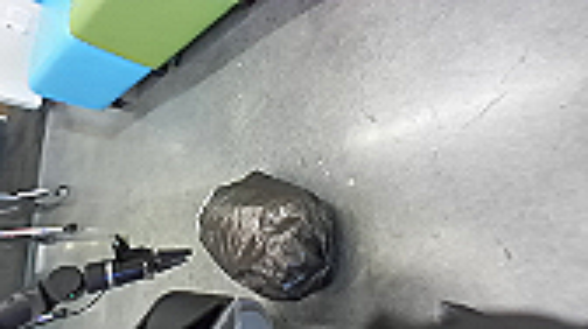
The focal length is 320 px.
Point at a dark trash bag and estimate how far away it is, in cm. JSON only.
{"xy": [267, 222], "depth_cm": 69.6}
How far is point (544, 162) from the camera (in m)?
0.582
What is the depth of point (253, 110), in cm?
110.5
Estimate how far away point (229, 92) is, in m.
1.216
